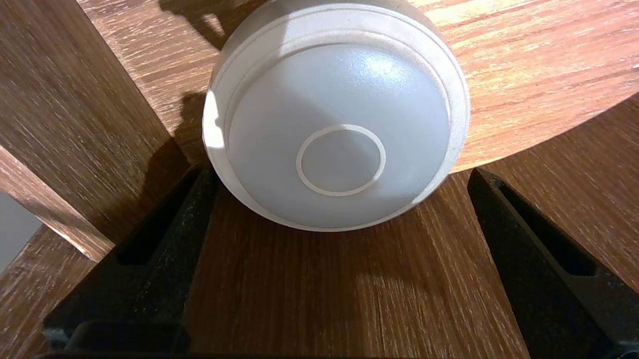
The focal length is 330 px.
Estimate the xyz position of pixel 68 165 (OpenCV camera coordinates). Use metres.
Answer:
(-0.077, -0.005, 0.098)

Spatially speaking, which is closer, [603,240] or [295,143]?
[295,143]

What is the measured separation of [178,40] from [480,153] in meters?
0.15

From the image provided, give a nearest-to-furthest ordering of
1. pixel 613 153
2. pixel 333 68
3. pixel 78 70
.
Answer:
pixel 333 68, pixel 78 70, pixel 613 153

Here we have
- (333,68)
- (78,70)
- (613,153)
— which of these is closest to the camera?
(333,68)

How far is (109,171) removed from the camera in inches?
4.46

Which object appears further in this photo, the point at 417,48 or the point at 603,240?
the point at 603,240

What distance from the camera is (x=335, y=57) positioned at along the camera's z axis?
8.2 centimetres

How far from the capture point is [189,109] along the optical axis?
5.86 inches

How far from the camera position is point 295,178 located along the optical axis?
0.10 metres

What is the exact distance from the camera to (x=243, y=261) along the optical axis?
14.1 cm

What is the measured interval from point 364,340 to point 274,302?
0.04 meters

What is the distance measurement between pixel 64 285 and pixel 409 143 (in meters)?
0.12

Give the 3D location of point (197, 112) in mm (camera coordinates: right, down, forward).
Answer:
(-56, -32, 150)

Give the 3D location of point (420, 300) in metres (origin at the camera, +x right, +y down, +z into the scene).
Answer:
(0.041, 0.048, 0.131)

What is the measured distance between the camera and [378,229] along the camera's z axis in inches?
6.33

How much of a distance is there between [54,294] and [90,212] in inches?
1.09

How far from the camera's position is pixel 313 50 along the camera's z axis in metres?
0.08

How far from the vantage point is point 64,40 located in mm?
108

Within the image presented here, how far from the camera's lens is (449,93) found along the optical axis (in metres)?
0.10

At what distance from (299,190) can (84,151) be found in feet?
0.23

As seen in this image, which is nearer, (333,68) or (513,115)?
(333,68)

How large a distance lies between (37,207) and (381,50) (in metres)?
0.11
